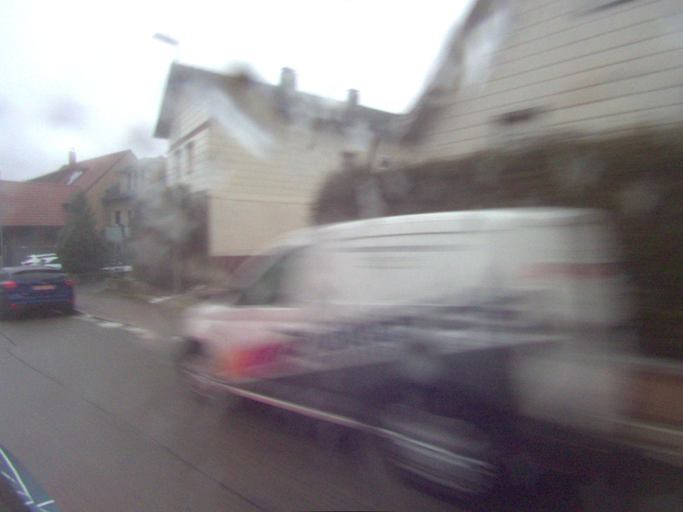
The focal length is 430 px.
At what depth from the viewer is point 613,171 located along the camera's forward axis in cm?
488

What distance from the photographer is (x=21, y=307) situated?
37.9 ft

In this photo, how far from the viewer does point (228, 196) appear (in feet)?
51.0

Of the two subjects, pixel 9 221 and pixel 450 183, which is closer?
pixel 450 183

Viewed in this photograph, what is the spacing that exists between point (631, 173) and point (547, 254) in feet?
10.8

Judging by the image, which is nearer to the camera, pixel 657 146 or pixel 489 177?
pixel 657 146

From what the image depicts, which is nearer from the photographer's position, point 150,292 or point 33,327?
point 33,327

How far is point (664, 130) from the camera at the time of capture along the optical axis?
4.87 metres

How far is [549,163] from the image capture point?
544cm

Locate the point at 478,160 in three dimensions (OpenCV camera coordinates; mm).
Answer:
(1973, -1332, 6074)

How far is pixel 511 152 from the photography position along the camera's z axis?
5.80m

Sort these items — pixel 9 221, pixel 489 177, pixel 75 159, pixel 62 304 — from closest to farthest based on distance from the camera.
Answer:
1. pixel 489 177
2. pixel 62 304
3. pixel 9 221
4. pixel 75 159

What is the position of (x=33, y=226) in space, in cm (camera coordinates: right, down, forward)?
(-2501, -234, 3502)

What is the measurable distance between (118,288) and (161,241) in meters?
5.50

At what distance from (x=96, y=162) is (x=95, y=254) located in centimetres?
2662

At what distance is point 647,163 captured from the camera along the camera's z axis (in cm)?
461

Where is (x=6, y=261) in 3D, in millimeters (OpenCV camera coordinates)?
(-28429, 481, 36638)

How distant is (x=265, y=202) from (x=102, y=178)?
29127 mm

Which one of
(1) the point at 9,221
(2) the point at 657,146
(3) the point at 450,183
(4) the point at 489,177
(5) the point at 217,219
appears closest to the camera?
(2) the point at 657,146

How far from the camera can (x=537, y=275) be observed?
2.33 meters

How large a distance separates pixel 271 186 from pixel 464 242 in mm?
14456

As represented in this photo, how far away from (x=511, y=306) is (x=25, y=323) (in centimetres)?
1337

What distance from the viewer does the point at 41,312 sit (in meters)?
12.0
